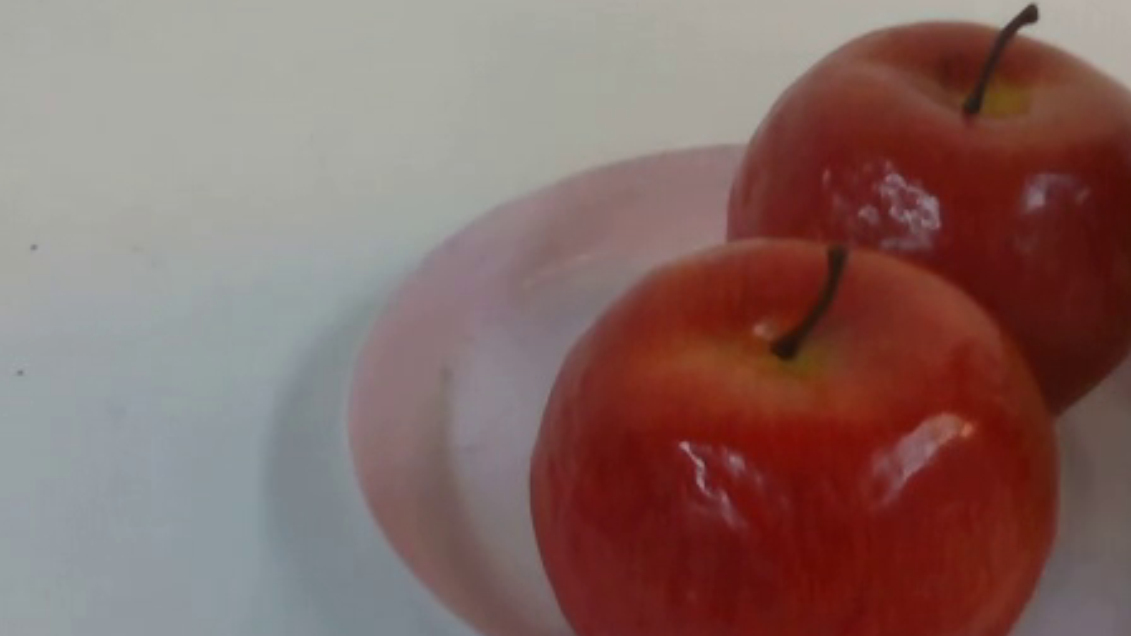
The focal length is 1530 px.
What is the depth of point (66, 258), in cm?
38.3
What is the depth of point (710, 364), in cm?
22.4
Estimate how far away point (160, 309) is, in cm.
36.6
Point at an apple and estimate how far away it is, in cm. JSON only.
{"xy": [796, 450], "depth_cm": 21.3}
